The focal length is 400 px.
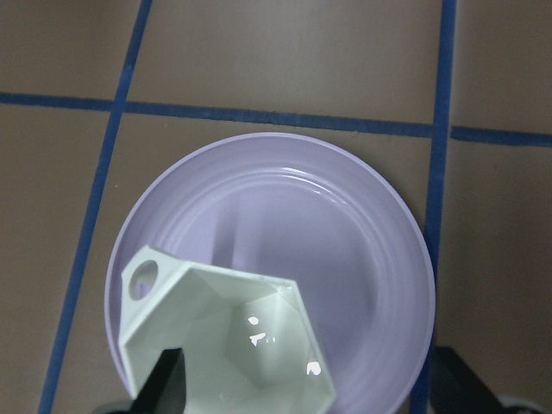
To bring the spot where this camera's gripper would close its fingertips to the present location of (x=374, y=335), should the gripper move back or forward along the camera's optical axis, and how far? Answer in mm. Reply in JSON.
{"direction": "forward", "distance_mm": 80}

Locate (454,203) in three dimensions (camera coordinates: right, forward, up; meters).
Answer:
(0.113, 0.257, 0.004)

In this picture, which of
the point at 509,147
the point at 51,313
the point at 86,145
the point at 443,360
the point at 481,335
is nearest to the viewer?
the point at 443,360

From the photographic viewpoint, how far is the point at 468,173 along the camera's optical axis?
0.851 ft

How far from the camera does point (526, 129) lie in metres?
0.260

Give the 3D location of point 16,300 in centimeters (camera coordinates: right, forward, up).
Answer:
(-18.9, 28.8, -6.7)

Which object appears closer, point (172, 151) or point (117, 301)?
point (117, 301)

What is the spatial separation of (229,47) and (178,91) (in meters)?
0.053

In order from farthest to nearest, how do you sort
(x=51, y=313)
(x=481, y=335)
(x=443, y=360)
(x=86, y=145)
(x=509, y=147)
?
(x=86, y=145)
(x=51, y=313)
(x=509, y=147)
(x=481, y=335)
(x=443, y=360)

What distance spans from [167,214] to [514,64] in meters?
0.257

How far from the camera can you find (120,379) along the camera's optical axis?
264mm

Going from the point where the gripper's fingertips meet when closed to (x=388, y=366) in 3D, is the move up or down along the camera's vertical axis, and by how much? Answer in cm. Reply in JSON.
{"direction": "down", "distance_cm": 3.4}

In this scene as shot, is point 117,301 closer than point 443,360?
No

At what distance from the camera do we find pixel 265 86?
297 mm

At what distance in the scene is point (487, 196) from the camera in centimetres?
25.4

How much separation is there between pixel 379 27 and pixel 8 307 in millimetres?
339

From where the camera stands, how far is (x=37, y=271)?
0.291 m

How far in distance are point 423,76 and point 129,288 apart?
9.24 inches

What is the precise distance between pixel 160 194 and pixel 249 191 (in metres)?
0.059

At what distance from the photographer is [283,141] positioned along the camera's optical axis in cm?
25.8

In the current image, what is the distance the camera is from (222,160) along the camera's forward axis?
0.266 metres

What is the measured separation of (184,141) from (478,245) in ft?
0.700

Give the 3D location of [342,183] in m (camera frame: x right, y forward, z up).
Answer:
(0.041, 0.256, 0.016)

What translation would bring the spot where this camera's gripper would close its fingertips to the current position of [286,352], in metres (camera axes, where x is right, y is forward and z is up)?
(-0.007, 0.080, -0.029)

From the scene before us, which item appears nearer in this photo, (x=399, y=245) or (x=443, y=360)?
(x=443, y=360)

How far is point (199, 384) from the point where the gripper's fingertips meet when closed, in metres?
0.084

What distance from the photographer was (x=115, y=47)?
325 millimetres
